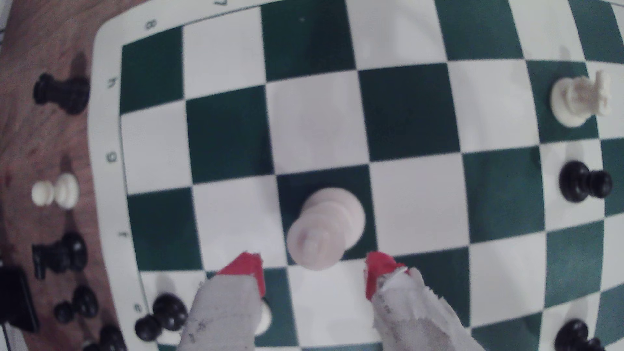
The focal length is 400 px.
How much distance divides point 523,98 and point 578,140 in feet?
0.114

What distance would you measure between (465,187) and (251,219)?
88 mm

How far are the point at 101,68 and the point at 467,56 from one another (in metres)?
0.176

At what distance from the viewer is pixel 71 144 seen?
172 millimetres

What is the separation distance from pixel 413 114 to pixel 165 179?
0.359 ft

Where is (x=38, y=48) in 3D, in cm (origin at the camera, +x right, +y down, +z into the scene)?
(-18.8, -8.8, 17.3)

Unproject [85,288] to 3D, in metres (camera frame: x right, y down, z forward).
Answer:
(-0.131, 0.057, 0.171)

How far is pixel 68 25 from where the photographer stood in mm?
170

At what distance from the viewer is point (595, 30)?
142 mm

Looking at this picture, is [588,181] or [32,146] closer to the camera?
[588,181]

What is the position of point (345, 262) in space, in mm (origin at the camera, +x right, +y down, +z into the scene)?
(7, 32, 158)

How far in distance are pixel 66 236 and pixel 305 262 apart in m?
0.146

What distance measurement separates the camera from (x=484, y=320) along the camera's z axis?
0.504 ft

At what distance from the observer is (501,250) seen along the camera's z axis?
15.2 cm

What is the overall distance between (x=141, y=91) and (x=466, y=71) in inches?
5.71

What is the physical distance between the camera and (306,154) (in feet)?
0.520

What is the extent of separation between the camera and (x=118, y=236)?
6.66 inches

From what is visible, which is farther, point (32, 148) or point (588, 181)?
point (32, 148)

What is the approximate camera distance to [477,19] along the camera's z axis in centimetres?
14.9

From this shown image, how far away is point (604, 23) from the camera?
0.141 m
